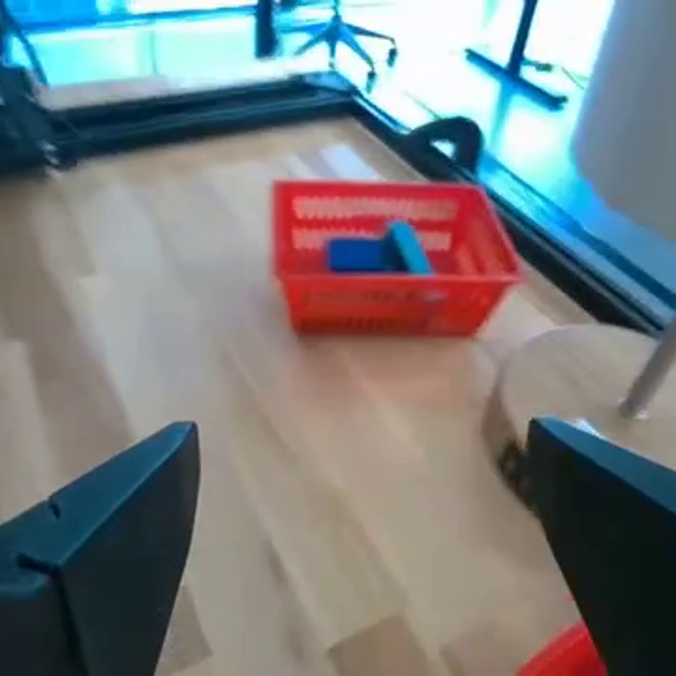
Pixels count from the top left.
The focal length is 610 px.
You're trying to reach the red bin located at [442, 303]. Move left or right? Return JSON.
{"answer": "right"}
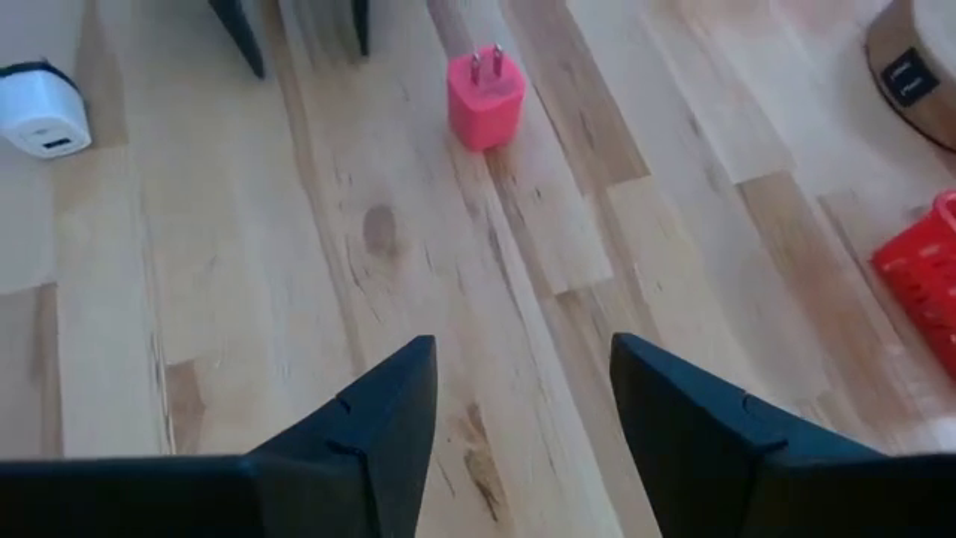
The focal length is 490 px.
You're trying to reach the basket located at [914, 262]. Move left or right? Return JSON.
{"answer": "right"}
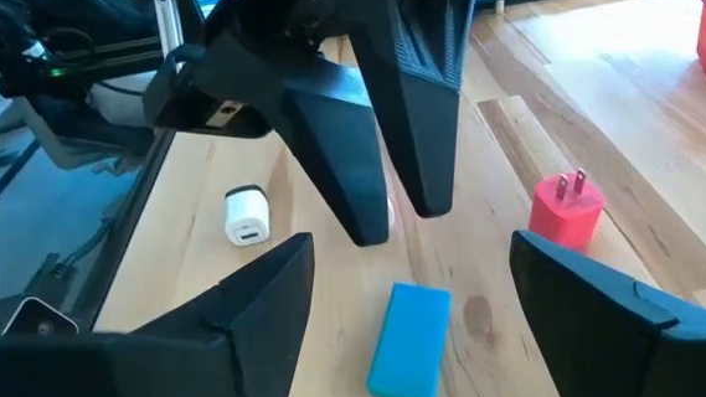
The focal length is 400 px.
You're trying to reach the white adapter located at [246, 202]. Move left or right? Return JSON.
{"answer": "left"}
